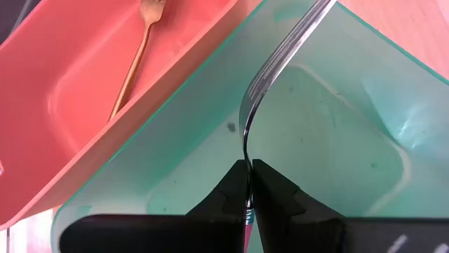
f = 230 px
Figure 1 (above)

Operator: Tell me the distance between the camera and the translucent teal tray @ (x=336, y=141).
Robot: 0.152 meters, roughly.
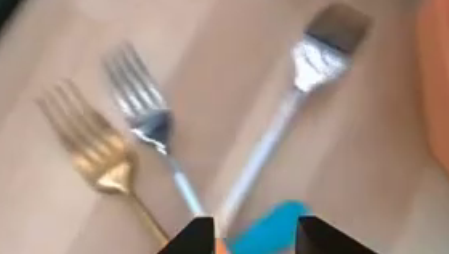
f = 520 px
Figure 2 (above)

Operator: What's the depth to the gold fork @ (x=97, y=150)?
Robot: Roughly 0.265 meters from the viewpoint.
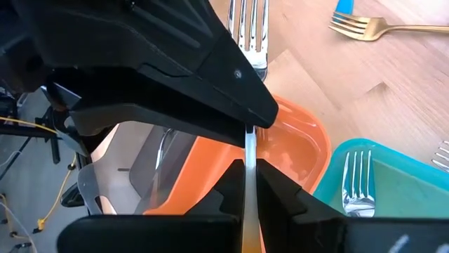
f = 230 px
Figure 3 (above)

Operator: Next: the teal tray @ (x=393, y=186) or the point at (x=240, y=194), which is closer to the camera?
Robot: The point at (x=240, y=194), I think.
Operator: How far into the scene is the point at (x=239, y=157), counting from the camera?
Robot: Close to 0.287 meters.
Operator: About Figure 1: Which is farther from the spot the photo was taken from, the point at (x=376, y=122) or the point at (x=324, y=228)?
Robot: The point at (x=376, y=122), I'd say.
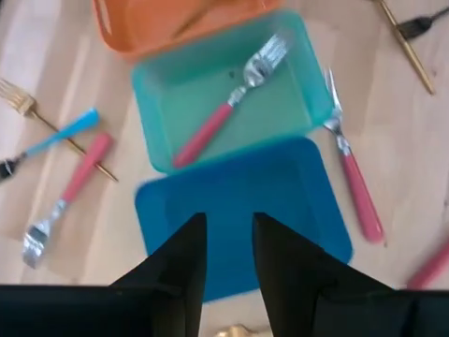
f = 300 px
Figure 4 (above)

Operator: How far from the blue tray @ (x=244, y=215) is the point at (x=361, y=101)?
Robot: That's roughly 0.189 meters.
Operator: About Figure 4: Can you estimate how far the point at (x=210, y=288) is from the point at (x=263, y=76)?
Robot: Approximately 0.252 meters.
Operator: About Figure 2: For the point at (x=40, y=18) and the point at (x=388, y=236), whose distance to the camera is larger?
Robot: That's the point at (x=40, y=18).
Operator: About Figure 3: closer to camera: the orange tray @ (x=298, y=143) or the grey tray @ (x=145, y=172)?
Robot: The orange tray, it seems.
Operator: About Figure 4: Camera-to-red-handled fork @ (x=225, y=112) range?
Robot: Depth: 0.358 meters.
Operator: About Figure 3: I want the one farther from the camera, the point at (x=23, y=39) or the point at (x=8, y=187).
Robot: The more distant is the point at (x=8, y=187).
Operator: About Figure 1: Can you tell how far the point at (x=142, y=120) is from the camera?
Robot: About 0.120 meters from the camera.
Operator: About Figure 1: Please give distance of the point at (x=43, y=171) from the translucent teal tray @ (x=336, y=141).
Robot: Around 0.212 meters.
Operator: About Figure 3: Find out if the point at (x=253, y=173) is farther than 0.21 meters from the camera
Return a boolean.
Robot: false
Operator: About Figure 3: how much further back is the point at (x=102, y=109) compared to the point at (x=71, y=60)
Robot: Roughly 0.029 meters farther from the camera.
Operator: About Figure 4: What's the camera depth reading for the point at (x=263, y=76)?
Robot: The camera is 0.361 meters from the point at (x=263, y=76).
